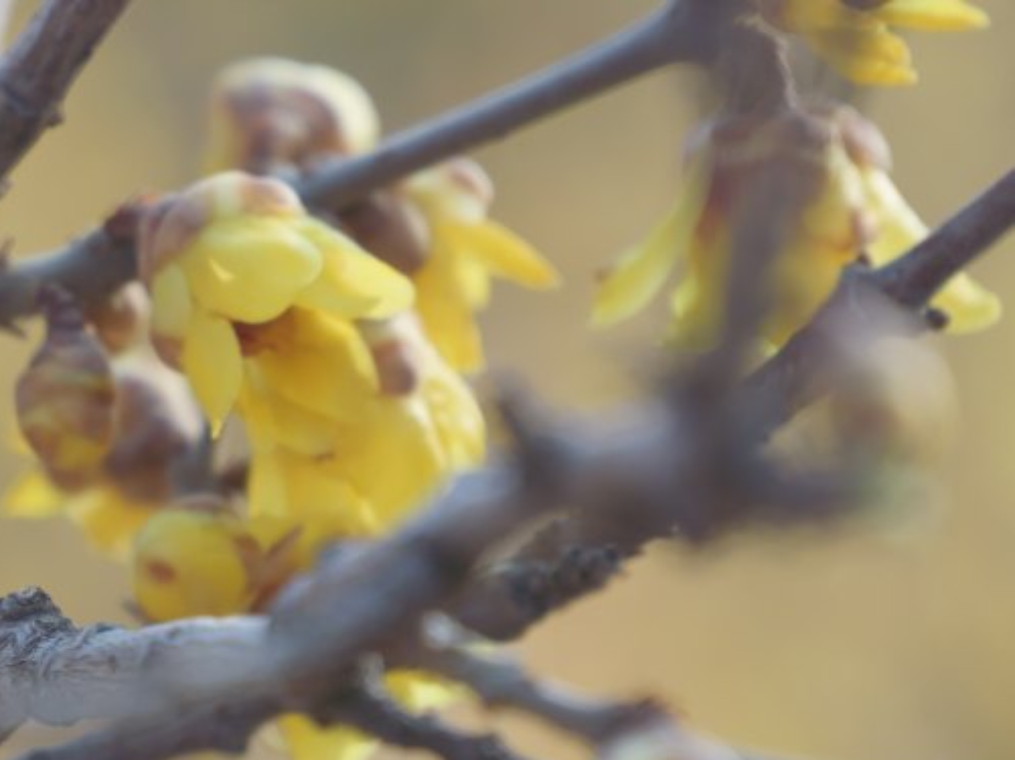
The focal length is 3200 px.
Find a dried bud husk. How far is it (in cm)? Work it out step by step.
Location: (67, 398)
Endpoints: (59, 290), (71, 491)
Size in the image = sqrt((71 - 59)^2 + (491 - 290)^2) = 201 px
Real size: about 1.3 cm
Depth = focal length * real size / size in the image = 3200 * 1.3 / 201 = 20.7 cm
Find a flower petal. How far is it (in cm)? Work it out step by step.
Location: (651, 258)
Endpoints: (600, 325), (706, 167)
Size in the image = sqrt((706 - 600)^2 + (325 - 167)^2) = 190 px
Real size: about 1.3 cm
Depth = focal length * real size / size in the image = 3200 * 1.3 / 190 = 21.9 cm
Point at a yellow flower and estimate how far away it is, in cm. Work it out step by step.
Location: (815, 238)
Endpoints: (604, 274), (908, 209)
Size in the image = sqrt((908 - 604)^2 + (274 - 209)^2) = 311 px
Real size: about 2.0 cm
Depth = focal length * real size / size in the image = 3200 * 2.0 / 311 = 20.6 cm
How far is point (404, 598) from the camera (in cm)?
13.3
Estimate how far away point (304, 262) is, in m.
0.197
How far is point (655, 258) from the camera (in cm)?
21.1
